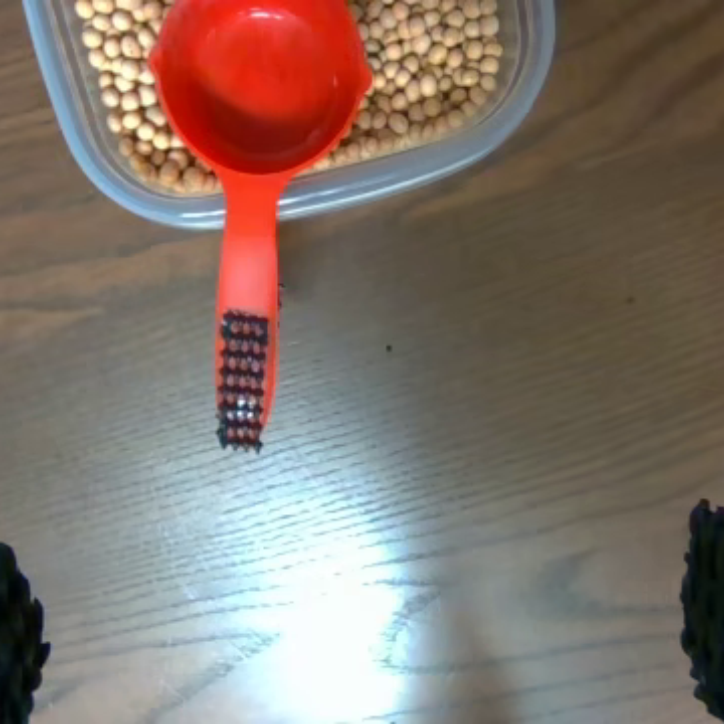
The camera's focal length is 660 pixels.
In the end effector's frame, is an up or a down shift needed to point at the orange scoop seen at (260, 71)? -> Up
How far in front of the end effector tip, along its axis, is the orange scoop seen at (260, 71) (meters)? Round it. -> 0.16 m
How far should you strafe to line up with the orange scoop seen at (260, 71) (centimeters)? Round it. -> Left by 3 cm
